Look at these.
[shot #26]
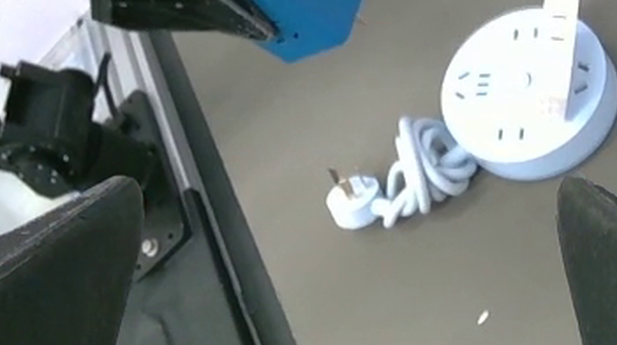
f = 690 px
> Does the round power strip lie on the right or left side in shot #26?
Right.
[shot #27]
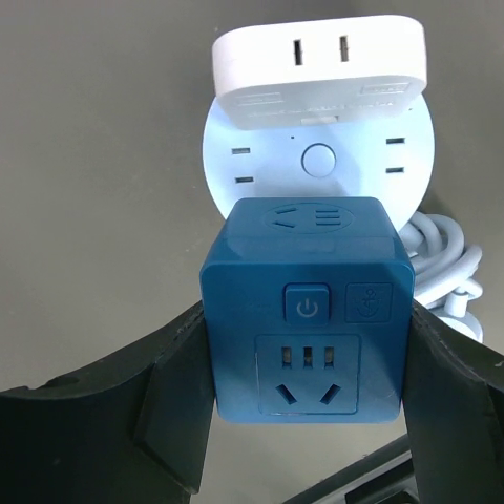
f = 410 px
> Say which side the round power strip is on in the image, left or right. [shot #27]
Right.
